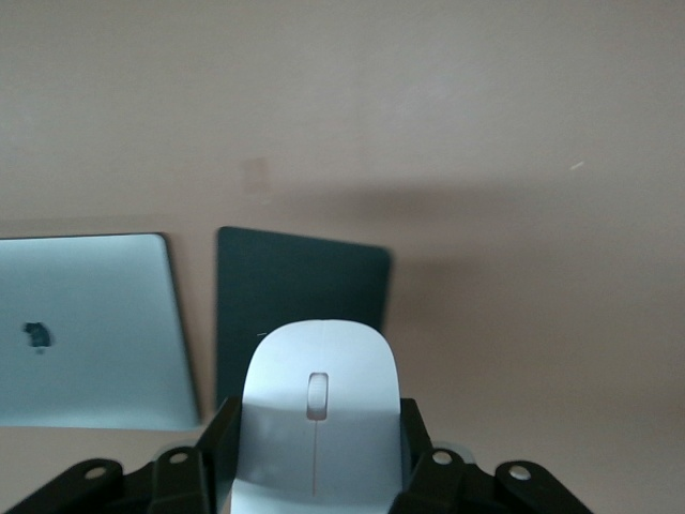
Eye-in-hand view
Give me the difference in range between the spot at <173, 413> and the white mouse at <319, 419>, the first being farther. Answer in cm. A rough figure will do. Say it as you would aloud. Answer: Twenty-nine centimetres.
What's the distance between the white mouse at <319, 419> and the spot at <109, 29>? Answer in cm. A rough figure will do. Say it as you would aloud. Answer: Thirty-seven centimetres.
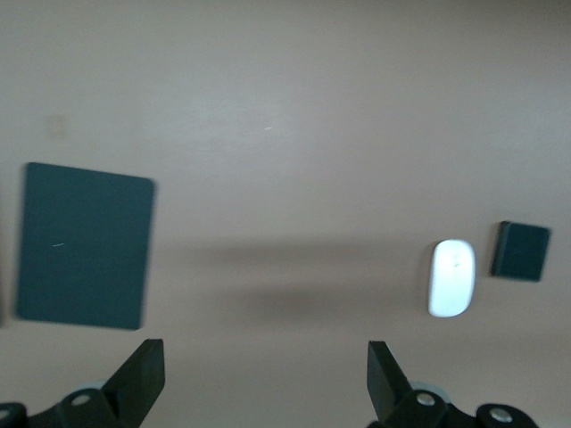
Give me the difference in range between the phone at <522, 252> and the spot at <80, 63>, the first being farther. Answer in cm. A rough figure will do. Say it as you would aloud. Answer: Eight centimetres.
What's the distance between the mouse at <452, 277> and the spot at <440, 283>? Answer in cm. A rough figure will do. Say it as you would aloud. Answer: Two centimetres.
